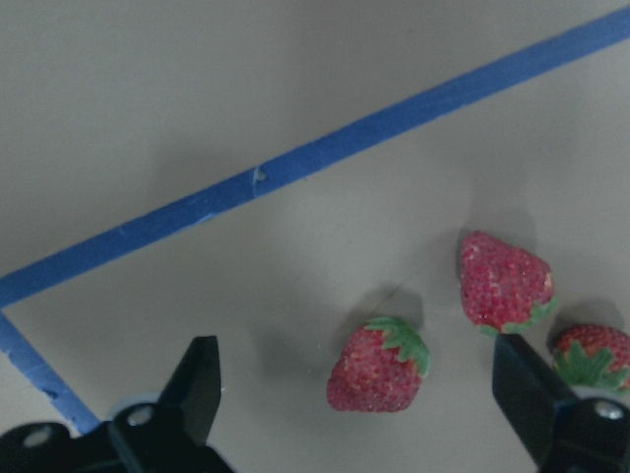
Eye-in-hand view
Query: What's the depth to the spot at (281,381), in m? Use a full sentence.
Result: Along the camera's viewing axis, the spot at (281,381) is 0.182 meters out.
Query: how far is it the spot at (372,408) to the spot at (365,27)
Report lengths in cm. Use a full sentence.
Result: The actual distance between the spot at (372,408) and the spot at (365,27) is close to 12.3 centimeters.
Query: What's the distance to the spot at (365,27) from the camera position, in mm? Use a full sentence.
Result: Seen from the camera, the spot at (365,27) lies at a depth of 130 millimeters.
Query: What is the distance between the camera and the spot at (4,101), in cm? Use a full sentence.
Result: The camera sees the spot at (4,101) at a depth of 12.2 centimeters.
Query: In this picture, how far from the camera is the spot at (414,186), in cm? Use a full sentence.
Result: The camera sees the spot at (414,186) at a depth of 15.5 centimeters.
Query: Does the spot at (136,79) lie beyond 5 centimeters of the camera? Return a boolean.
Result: true
